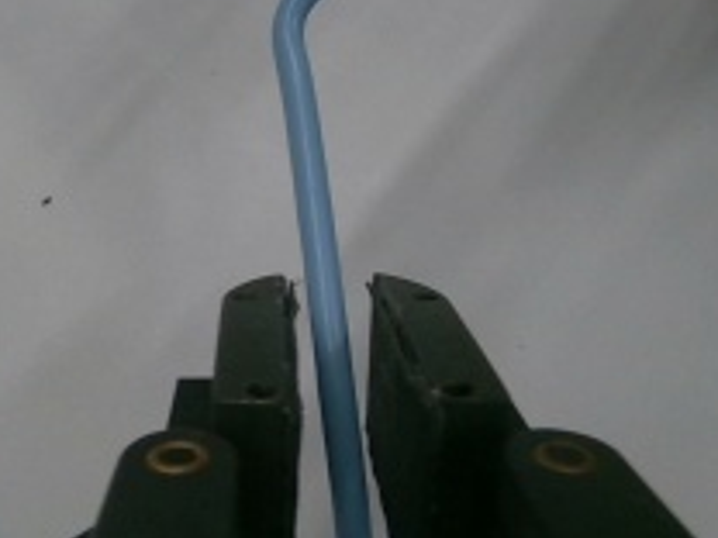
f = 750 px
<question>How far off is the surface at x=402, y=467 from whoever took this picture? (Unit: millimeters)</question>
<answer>86</answer>
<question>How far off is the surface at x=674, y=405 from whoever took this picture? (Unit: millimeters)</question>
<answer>148</answer>
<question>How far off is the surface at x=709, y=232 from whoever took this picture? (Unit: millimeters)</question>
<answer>162</answer>
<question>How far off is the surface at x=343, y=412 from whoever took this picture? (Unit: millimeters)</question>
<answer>91</answer>
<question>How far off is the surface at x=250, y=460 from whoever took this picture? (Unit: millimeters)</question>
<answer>75</answer>
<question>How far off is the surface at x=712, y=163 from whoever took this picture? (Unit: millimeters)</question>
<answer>168</answer>
